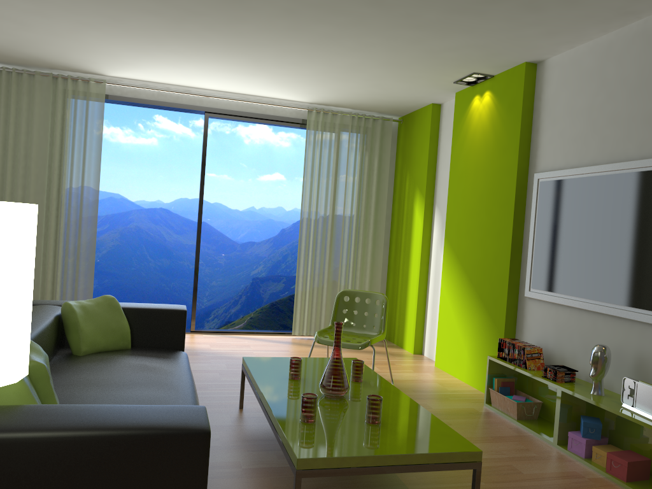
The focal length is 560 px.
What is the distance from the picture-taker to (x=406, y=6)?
11.3 feet

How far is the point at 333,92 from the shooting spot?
5705 millimetres

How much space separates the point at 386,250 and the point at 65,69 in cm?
394

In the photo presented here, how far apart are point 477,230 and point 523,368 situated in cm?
139

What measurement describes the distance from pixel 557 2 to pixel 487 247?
6.65 ft

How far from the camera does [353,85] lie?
17.7 feet

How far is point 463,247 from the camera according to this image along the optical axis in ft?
16.6

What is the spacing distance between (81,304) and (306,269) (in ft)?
10.4

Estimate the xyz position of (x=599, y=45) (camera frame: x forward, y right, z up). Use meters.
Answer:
(3.73, 1.80, 1.31)

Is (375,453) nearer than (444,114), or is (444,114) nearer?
(375,453)

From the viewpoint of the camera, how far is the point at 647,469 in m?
3.02

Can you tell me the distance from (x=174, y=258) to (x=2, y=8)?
27.6 feet

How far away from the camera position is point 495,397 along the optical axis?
4151 millimetres

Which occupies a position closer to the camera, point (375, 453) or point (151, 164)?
point (375, 453)

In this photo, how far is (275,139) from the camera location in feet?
40.8

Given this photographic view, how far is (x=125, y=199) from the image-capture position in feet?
38.4

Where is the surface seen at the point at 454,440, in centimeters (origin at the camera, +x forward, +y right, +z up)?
(250, 57, -87)

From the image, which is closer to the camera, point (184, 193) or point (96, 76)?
point (96, 76)

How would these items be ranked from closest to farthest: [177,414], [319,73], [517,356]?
[177,414]
[517,356]
[319,73]

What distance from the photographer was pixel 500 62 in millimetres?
4406

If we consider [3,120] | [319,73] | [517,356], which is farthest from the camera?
[3,120]

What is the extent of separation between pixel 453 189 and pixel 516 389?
6.43ft

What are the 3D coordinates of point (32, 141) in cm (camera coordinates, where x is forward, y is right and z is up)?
(556, -289, 101)
